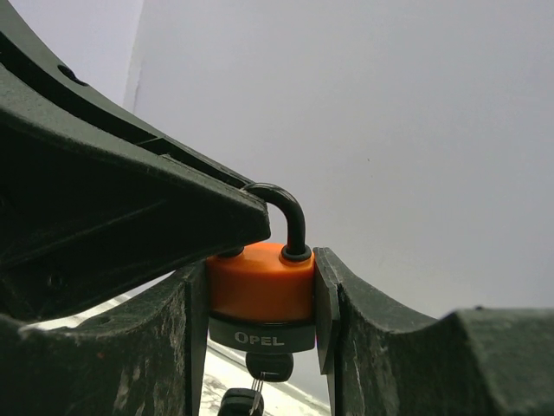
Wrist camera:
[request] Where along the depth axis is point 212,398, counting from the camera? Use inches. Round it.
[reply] 24
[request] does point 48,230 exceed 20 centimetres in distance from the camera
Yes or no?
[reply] No.
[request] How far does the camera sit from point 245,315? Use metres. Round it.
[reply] 0.13
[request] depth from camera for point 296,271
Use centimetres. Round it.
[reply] 13
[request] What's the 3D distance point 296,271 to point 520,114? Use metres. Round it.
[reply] 0.60
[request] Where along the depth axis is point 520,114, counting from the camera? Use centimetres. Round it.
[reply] 55
